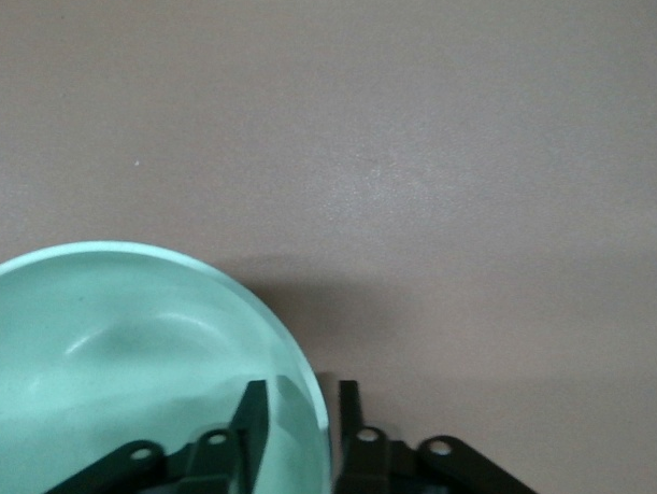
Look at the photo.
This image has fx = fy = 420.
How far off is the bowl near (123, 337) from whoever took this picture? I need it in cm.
Somewhere near 15.7 cm.

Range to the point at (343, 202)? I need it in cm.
That's 17.1 cm.

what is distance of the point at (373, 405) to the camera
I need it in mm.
I'd say 171 mm.

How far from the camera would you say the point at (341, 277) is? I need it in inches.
The camera is 6.7 in from the point at (341, 277).

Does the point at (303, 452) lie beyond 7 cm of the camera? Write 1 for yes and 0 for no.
1

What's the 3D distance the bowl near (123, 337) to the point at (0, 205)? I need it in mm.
Somewhere around 75 mm.

